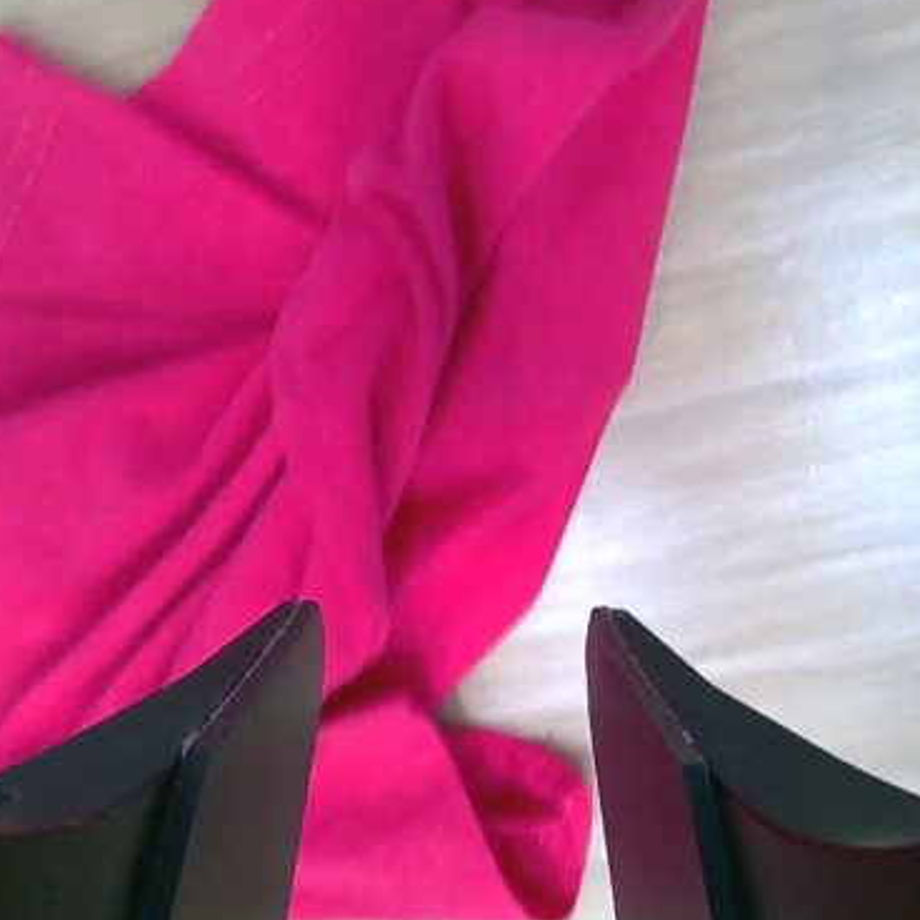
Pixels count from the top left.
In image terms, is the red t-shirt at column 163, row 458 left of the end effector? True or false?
True.
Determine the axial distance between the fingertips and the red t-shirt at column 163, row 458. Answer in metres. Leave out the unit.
0.097
